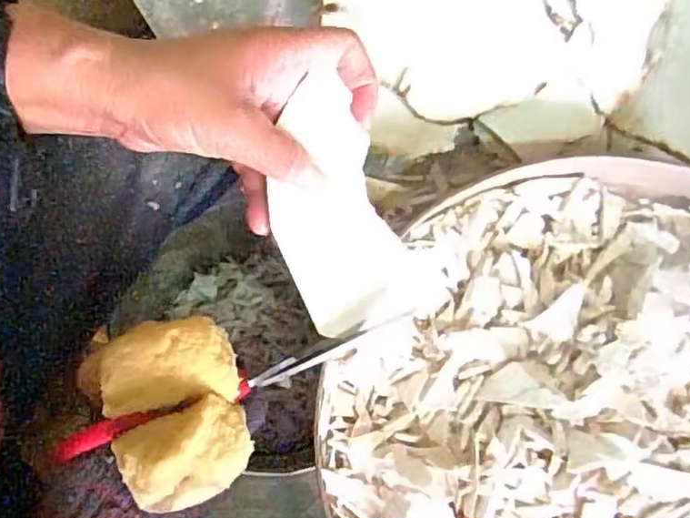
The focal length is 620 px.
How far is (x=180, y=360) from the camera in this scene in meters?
0.253

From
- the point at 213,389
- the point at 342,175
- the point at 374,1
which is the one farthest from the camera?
the point at 374,1

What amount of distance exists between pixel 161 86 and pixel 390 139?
0.162 meters

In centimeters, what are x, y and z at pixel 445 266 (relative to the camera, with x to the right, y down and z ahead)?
(5.6, 0.7, 37.9)

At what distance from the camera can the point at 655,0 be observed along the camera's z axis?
388 mm

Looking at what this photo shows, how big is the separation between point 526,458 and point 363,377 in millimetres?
99

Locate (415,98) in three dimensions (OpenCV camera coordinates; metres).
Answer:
(0.038, -0.091, 0.390)

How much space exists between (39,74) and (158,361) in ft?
0.440

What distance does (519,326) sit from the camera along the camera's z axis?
370mm

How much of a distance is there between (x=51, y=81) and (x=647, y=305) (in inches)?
12.85

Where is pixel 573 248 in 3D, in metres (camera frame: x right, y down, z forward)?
(0.129, -0.003, 0.386)

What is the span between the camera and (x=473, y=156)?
0.415 metres

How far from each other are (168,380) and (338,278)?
107 mm

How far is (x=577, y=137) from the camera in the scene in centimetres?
40.2

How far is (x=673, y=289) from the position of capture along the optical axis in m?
0.377

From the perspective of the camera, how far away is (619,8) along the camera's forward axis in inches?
15.30

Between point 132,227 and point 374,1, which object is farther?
point 132,227

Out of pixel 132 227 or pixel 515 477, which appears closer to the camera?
pixel 515 477

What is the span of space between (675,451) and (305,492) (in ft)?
1.908

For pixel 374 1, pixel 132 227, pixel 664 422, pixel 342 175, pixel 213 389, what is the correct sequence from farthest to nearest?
1. pixel 132 227
2. pixel 374 1
3. pixel 664 422
4. pixel 342 175
5. pixel 213 389

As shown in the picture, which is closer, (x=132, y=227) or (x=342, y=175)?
(x=342, y=175)

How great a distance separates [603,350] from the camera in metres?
0.357

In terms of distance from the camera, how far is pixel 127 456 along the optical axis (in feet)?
0.772
